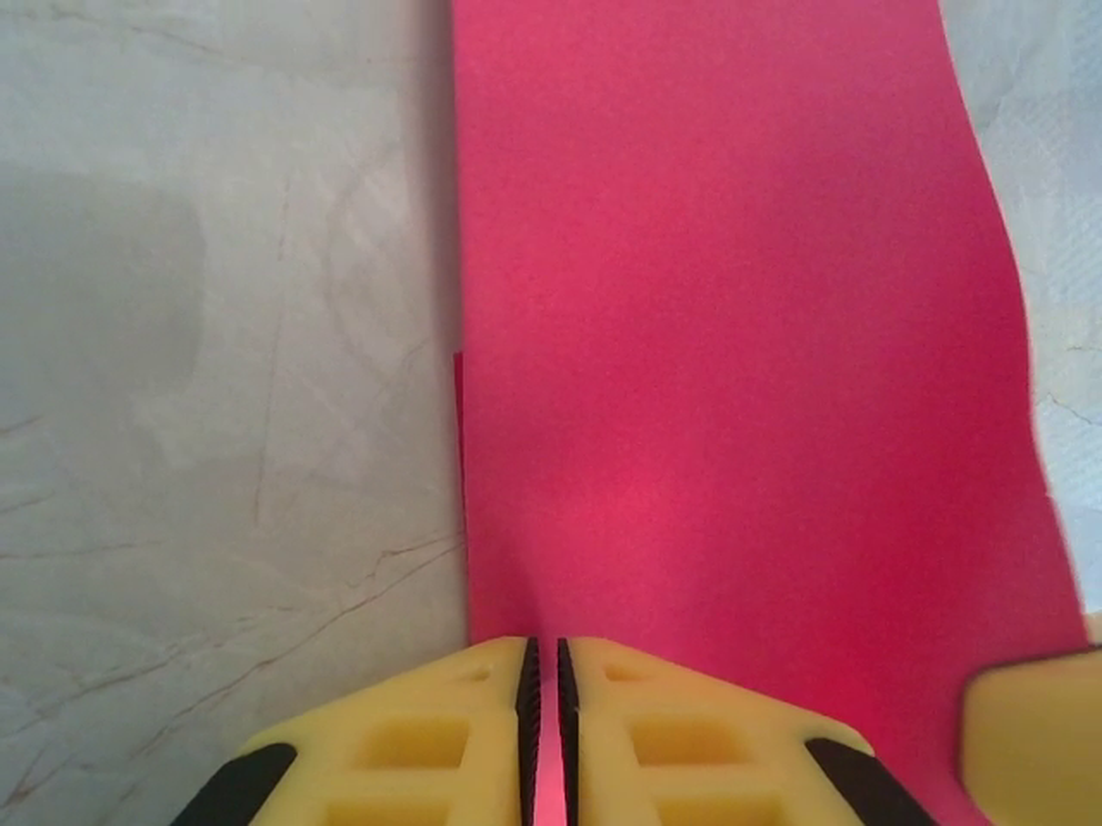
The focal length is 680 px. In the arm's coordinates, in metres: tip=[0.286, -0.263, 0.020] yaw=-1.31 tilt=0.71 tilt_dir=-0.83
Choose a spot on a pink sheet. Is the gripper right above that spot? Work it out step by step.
Pink sheet: pixel (751, 460)
Where the gripper would land: (531, 660)
Offset right in the picture ~ 0.034 m
Offset up in the picture ~ 0.026 m
Picture right, in the arm's axes = (cos(yaw), sin(yaw)) = (cos(-1.31), sin(-1.31)) = (0.258, -0.966)
Picture up, in the arm's axes = (-sin(yaw), cos(yaw)) = (0.966, 0.258)
Move = offset right * picture right + offset up * picture up = 0.034 * (0.258, -0.966) + 0.026 * (0.966, 0.258) = (0.034, -0.026) m
New position = tip + move = (0.286, -0.263) + (0.034, -0.026) = (0.320, -0.289) m
Distance to move = sqrt(0.034**2 + (-0.026)**2) = 0.043 m
Lined up (within 0.02 m)? 0.043 >= 0.02, so no
